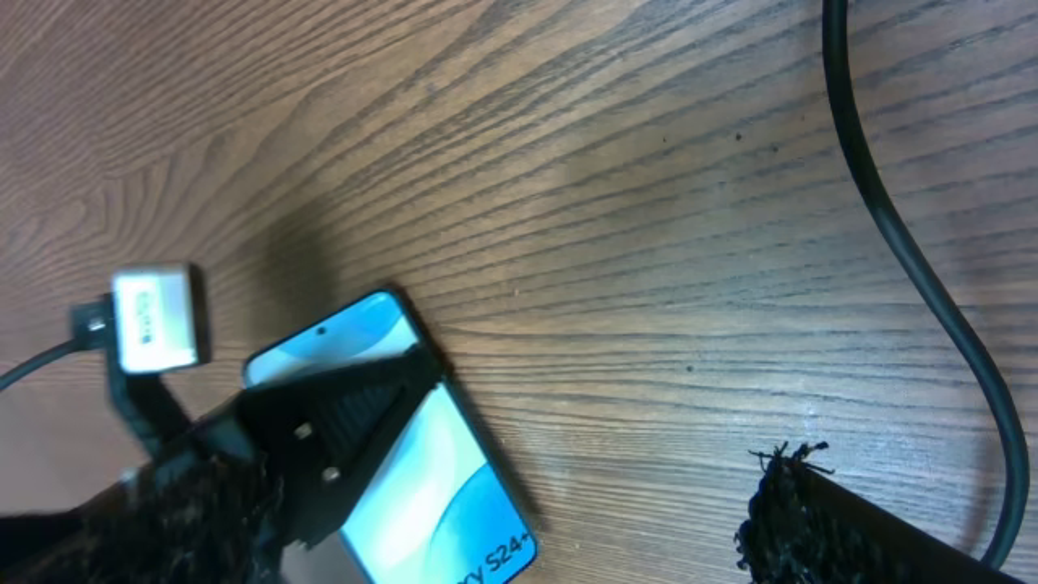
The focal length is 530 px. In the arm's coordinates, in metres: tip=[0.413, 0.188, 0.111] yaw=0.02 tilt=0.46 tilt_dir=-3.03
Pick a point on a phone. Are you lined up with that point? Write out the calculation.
Phone: pixel (433, 529)
Where the gripper would land: (660, 255)
Gap right in the picture ≈ -0.076 m
Gap up in the picture ≈ -0.133 m
Picture right, in the arm's axes = (cos(yaw), sin(yaw)) = (cos(0.02), sin(0.02)) = (1.000, 0.020)
Picture up, in the arm's axes = (-sin(yaw), cos(yaw)) = (-0.020, 1.000)
Move = gap right × picture right + gap up × picture up = -0.076 × (1.000, 0.020) + (-0.133) × (-0.020, 1.000) = (-0.073, -0.135) m
Goal = tip + move = (0.413, 0.188) + (-0.073, -0.135) = (0.340, 0.053) m
Length of the move = √((-0.073)² + (-0.135)²) = 0.153 m
Lined up (within 0.02 m)? 0.153 ≥ 0.02, so no
